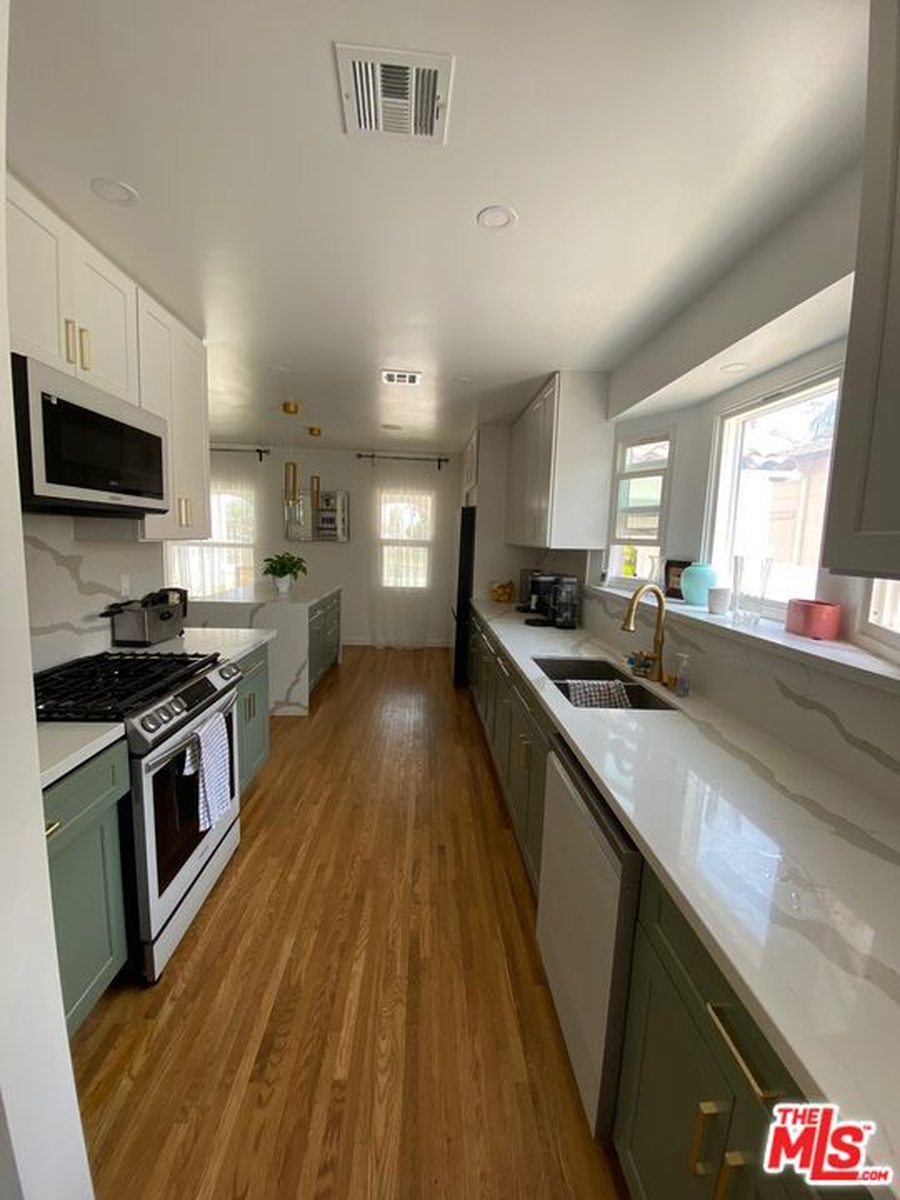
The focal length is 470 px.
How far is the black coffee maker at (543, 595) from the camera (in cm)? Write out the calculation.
Endpoints: (541, 572), (538, 624)
Physical span ≈ 39.0 cm
Apparent span = √((541 − 538)² + (624 − 572)²) = 52 px
Distance from the camera = focal length × physical span ÷ apparent span = 470 × 39.0 ÷ 52 = 352.5 cm
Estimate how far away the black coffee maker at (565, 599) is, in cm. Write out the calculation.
Endpoints: (566, 576), (566, 629)
Physical span ≈ 36.0 cm
Apparent span = 629 − 576 = 53 px
Distance from the camera = focal length × physical span ÷ apparent span = 470 × 36.0 ÷ 53 = 319.2 cm
